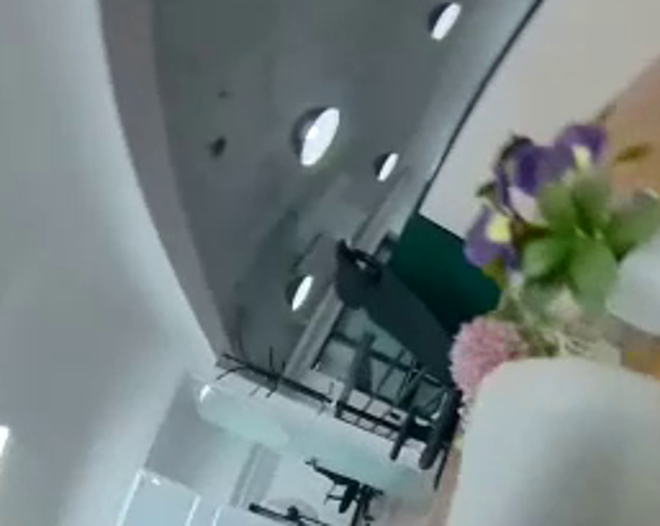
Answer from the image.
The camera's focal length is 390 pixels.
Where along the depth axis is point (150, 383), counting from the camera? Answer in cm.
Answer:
333.8 centimeters.
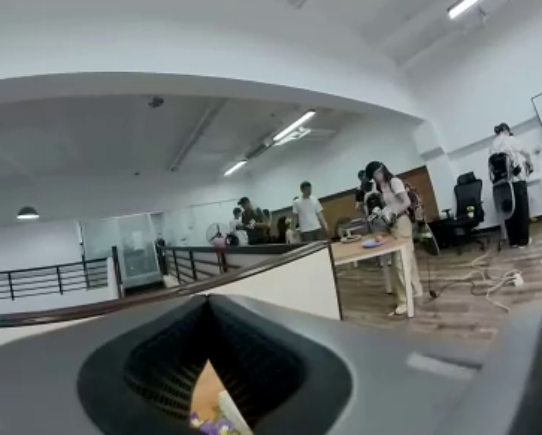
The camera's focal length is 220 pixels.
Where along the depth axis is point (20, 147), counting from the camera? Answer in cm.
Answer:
252.7 centimeters.
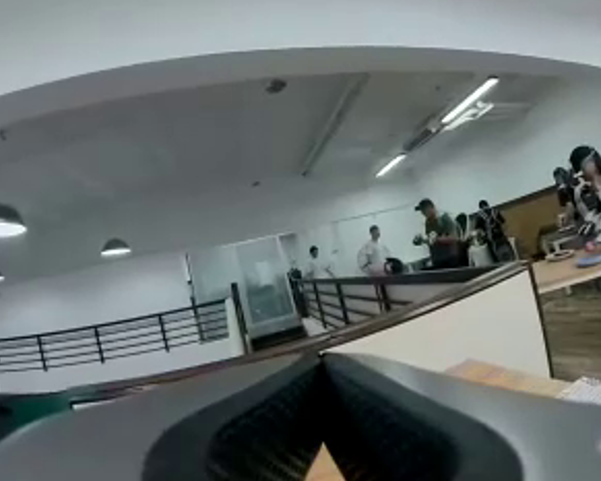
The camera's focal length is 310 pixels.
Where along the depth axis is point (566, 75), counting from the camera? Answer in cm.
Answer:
179.1 centimeters.
